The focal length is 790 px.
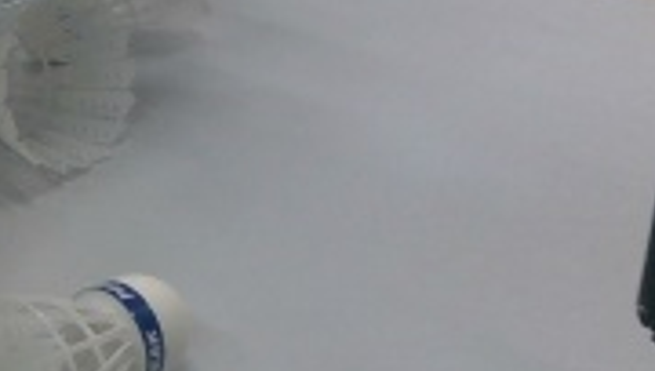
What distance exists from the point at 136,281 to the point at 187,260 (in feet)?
0.155

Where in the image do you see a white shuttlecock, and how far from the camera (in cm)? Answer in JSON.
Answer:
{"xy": [45, 81], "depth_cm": 27.0}

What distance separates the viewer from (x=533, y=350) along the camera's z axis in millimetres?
206

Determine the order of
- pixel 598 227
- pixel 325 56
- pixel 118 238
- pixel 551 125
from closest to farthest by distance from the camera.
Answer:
1. pixel 118 238
2. pixel 598 227
3. pixel 551 125
4. pixel 325 56

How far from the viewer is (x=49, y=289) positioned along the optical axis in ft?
0.685

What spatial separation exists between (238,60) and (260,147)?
2.82 inches

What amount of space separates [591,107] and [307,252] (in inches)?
5.72

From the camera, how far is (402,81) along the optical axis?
1.073ft

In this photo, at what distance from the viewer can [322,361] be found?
0.645ft

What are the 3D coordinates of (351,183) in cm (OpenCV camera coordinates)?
(0.7, -0.1, 26.4)

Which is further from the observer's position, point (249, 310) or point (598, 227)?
point (598, 227)

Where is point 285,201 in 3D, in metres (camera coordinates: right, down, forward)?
(-0.014, 0.005, 0.252)

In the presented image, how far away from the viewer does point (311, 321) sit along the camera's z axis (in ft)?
0.684

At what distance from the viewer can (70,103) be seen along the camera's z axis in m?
0.270

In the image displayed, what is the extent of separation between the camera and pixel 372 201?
0.839 ft

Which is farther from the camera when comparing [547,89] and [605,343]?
[547,89]

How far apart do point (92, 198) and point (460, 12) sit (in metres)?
0.221

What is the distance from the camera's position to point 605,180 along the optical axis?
27.6cm
